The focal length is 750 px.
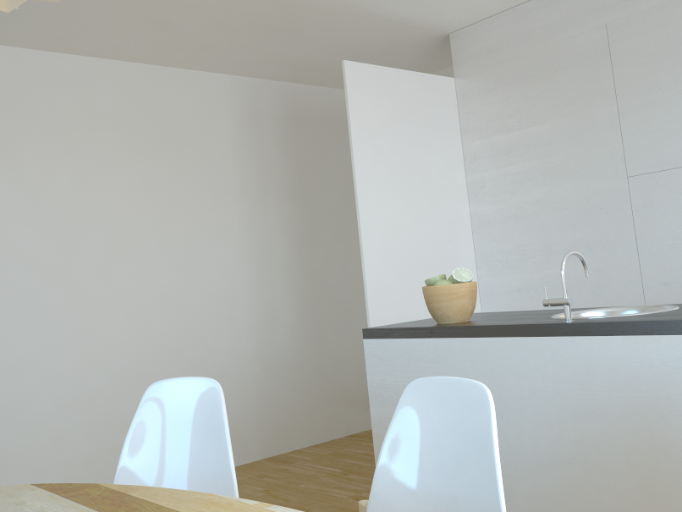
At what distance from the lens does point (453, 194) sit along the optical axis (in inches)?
186

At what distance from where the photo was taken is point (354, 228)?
19.6 feet

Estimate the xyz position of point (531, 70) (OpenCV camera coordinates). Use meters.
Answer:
(1.14, -1.11, 4.39)

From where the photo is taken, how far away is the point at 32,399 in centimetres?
430

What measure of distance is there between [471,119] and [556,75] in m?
0.66

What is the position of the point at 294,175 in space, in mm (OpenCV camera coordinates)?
(-354, -607, 5628)

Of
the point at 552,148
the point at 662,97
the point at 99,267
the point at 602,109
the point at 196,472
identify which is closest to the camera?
the point at 196,472

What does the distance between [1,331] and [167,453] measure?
240cm

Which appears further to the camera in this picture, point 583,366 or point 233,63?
point 233,63

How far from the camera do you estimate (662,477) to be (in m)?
2.06

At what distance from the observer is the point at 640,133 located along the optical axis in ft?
12.8

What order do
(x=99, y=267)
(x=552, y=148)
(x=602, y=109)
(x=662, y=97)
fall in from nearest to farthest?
(x=662, y=97) → (x=602, y=109) → (x=552, y=148) → (x=99, y=267)

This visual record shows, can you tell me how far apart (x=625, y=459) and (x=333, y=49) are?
3.54 m

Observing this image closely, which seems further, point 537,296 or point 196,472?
point 537,296

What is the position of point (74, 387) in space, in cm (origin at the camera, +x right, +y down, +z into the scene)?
(-155, 76, 445)

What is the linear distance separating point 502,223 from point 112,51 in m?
2.65

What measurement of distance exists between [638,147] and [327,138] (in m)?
2.61

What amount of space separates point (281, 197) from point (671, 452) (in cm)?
386

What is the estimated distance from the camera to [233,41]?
4613 millimetres

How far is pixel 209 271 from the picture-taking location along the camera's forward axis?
16.7ft

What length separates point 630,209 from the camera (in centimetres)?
397

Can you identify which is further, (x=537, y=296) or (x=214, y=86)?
(x=214, y=86)

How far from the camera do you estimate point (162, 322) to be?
484 centimetres
